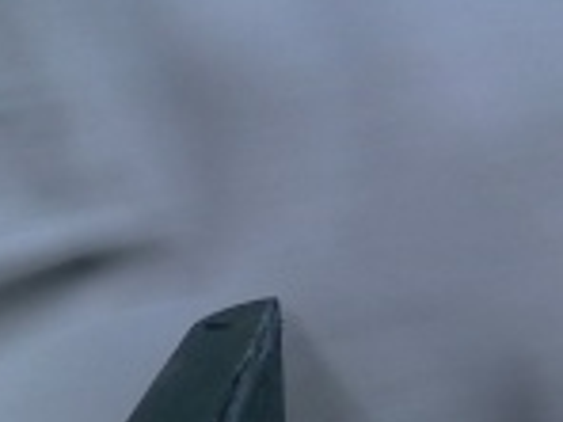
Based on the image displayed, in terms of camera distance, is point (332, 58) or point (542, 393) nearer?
point (542, 393)

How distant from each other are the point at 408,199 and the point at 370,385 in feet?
0.158

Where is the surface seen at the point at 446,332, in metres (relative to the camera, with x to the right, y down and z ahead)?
(0.037, 0.027, 0.179)

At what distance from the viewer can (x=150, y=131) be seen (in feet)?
0.706

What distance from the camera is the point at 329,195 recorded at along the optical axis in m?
0.201

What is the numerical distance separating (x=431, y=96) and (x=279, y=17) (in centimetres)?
4.8

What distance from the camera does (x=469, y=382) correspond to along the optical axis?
0.172 m

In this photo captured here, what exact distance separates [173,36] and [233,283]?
0.252 ft

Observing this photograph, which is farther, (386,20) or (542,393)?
(386,20)

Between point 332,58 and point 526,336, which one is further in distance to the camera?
point 332,58

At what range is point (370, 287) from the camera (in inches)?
7.34

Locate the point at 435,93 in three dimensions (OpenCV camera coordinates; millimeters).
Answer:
(40, -30, 215)

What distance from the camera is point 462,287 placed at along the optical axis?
184 millimetres

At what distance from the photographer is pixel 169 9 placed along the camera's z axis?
23.7cm

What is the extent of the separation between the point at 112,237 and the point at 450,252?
78 mm

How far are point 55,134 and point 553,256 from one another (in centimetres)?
12.5

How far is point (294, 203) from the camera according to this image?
200 mm

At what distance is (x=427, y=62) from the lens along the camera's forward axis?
22.1cm

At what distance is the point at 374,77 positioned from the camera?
0.219 metres

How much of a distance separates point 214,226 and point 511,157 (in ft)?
0.243

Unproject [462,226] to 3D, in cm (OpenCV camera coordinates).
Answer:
(4.3, 0.4, 19.3)
